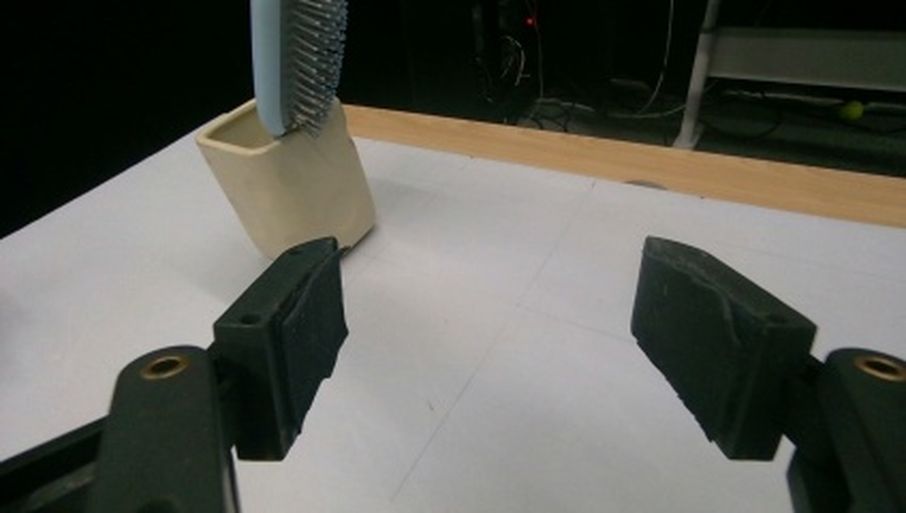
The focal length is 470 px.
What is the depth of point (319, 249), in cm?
9.8
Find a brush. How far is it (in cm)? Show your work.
Pixel: (298, 26)
Opposite edges: (255, 68), (340, 68)
Size in pixels = 340 - 255 = 85 px
Physical size ≈ 4.6 cm
Distance = focal length × physical size / size in pixels = 470 × 4.6 / 85 = 25.4 cm
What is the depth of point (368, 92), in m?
1.567
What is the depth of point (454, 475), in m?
0.221
